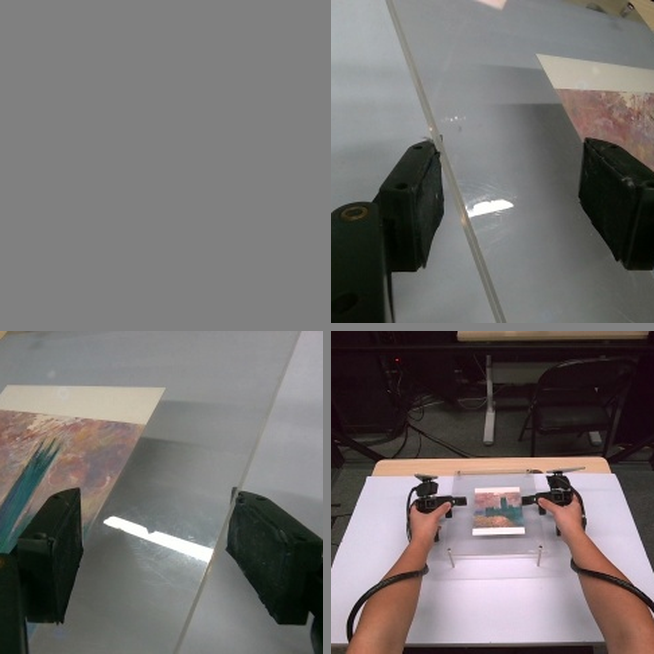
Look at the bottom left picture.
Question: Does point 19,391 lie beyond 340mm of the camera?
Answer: No

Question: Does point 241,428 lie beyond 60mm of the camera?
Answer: Yes

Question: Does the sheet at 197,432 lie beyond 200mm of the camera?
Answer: No

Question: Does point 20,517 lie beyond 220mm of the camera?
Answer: No

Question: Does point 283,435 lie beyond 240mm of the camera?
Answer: No

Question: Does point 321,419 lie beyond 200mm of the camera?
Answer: No

